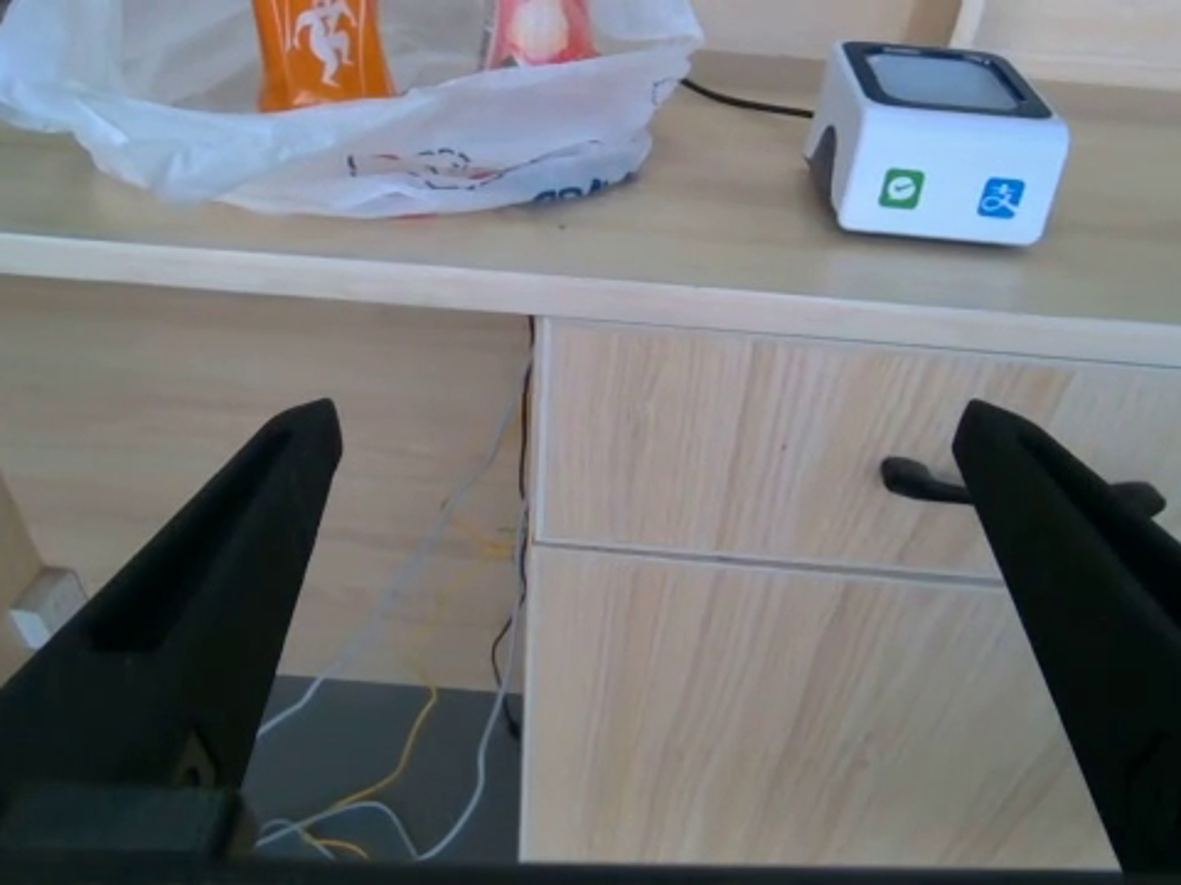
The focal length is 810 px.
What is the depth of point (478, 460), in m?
0.944
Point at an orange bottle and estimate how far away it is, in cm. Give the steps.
Pixel: (326, 65)
Opposite edges: (265, 55), (383, 46)
Apparent size = sqrt((383 - 265)^2 + (55 - 46)^2) = 118 px
Physical size: about 5.4 cm
Distance = focal length * physical size / apparent size = 810 * 5.4 / 118 = 37.1 cm
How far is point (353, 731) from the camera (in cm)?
114.4
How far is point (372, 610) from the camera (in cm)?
112.8
